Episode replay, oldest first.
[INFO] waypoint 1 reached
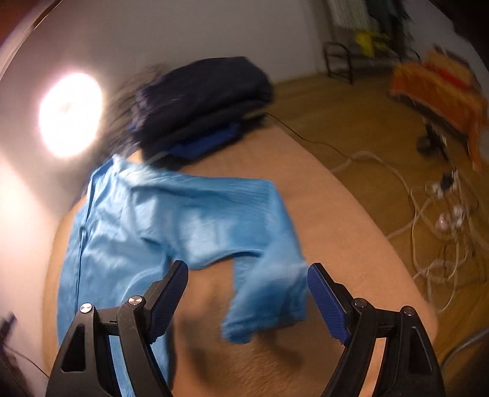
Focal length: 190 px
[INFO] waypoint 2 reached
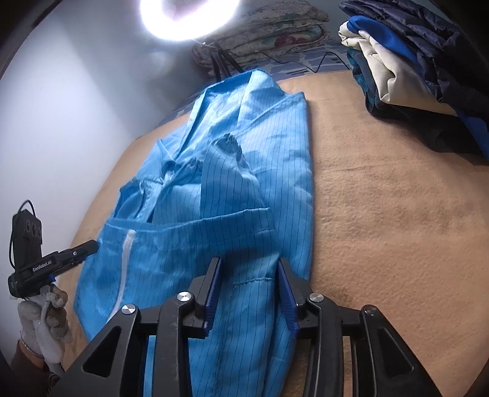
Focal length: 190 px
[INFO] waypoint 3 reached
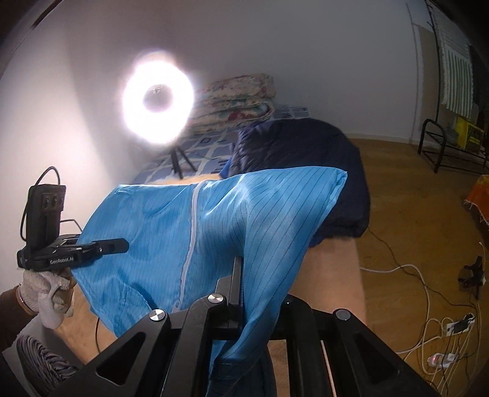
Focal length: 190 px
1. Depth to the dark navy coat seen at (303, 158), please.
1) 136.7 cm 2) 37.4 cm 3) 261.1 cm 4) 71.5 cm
2) 37.4 cm
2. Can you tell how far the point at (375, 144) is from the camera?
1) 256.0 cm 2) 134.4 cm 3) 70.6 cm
2) 134.4 cm
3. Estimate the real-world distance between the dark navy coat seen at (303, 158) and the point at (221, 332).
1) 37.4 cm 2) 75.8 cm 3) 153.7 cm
1) 37.4 cm
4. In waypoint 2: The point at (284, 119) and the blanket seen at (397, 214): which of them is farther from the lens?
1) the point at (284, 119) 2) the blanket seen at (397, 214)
1) the point at (284, 119)
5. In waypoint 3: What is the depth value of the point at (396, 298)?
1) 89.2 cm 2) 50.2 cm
2) 50.2 cm
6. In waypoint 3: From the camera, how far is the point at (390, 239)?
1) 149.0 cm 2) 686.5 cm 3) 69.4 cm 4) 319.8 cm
3) 69.4 cm
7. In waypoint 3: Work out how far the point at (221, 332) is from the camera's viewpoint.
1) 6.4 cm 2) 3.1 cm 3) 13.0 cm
1) 6.4 cm
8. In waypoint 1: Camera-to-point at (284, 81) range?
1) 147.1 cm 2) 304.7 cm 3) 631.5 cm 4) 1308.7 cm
1) 147.1 cm
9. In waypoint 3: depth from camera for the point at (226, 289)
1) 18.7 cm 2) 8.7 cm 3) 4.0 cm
2) 8.7 cm
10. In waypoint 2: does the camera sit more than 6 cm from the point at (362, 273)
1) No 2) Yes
2) Yes
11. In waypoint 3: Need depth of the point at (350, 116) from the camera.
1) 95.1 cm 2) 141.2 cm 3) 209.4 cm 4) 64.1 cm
2) 141.2 cm
